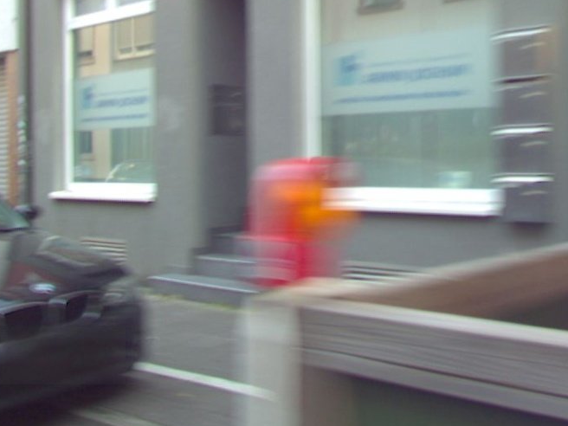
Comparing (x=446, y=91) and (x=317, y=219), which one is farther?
(x=317, y=219)

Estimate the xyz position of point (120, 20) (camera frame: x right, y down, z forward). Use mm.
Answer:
(-1766, -2040, 9451)

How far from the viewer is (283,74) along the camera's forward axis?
7441mm

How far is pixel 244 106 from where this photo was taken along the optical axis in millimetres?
8930

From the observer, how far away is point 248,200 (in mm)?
9014

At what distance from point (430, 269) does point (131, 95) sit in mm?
4406

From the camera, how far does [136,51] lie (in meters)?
10.1

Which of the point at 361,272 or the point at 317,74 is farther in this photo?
the point at 317,74

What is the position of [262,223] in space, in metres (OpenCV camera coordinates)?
(-0.17, 0.09, 7.69)

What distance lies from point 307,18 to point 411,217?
202 centimetres

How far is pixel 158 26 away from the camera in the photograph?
31.9 ft

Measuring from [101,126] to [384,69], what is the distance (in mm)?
4248

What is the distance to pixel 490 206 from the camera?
20.4ft

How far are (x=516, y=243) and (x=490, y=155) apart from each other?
38.1 inches

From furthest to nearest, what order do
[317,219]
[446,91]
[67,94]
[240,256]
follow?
1. [67,94]
2. [240,256]
3. [317,219]
4. [446,91]

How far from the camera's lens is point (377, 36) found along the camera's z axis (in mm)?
7367

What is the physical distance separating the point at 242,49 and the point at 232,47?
110 mm

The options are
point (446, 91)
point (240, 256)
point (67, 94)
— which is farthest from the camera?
point (67, 94)

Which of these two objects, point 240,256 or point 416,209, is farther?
point 240,256

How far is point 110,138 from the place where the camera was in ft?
34.3

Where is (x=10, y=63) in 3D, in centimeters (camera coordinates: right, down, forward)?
(-345, -185, 1116)

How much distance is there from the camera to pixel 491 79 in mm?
6233

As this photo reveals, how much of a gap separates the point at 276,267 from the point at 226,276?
28.0 inches
